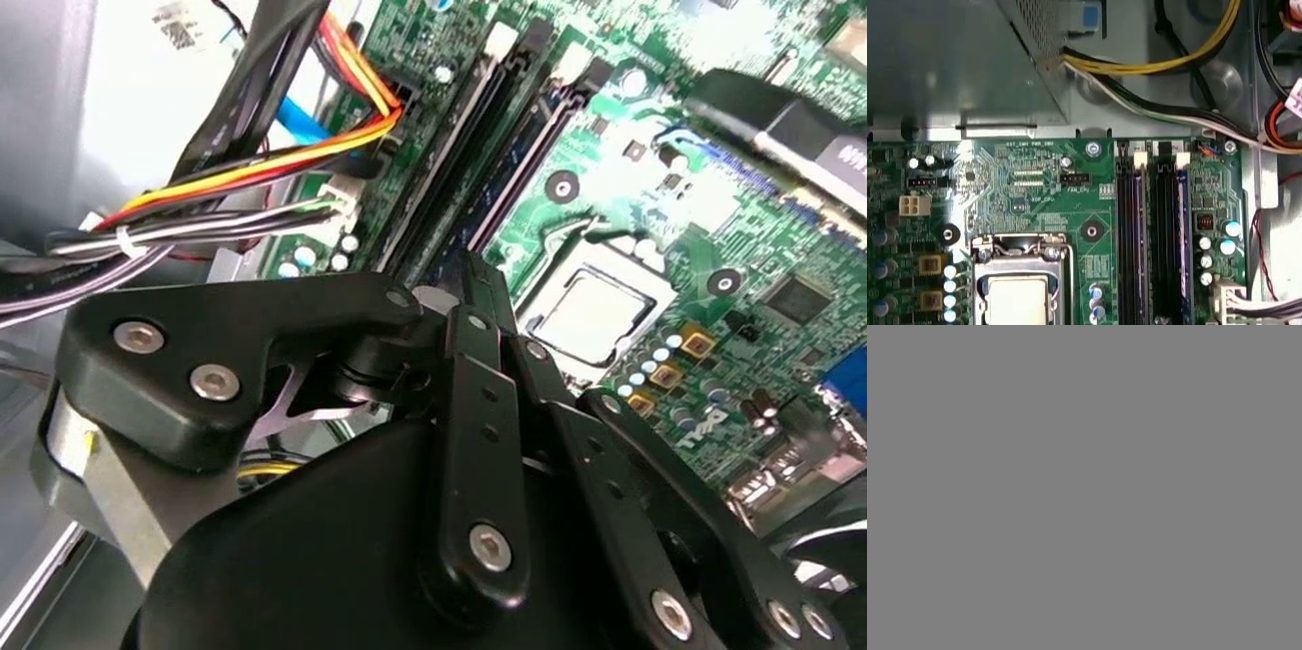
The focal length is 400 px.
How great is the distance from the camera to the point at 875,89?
15.9 cm

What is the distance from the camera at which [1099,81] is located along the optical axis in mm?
205

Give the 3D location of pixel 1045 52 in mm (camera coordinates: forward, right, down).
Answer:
(150, -14, -40)

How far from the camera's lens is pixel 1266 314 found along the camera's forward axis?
15.9cm

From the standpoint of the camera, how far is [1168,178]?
19.7cm

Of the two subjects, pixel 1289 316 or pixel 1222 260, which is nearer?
pixel 1289 316

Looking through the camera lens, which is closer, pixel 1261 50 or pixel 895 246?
pixel 1261 50

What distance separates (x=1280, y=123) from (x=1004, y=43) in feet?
0.445

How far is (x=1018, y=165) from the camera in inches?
8.44

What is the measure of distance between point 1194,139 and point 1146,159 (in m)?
0.037

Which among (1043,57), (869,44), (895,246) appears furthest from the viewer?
(895,246)

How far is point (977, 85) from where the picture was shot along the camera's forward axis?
153 millimetres

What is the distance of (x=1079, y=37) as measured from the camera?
0.231 m

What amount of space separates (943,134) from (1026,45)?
0.408ft

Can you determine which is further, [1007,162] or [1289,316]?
[1007,162]

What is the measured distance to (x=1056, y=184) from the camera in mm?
212

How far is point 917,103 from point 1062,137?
0.075 m

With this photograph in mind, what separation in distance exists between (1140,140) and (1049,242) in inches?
2.84

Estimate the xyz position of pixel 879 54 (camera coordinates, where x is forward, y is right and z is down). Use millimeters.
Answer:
(123, -59, -31)

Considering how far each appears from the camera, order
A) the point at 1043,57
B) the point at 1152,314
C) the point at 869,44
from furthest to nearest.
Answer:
the point at 1152,314
the point at 1043,57
the point at 869,44

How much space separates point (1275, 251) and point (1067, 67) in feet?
0.515

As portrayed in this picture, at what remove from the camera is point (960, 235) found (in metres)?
0.211

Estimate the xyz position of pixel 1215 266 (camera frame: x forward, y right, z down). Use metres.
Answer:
(0.195, 0.067, 0.054)
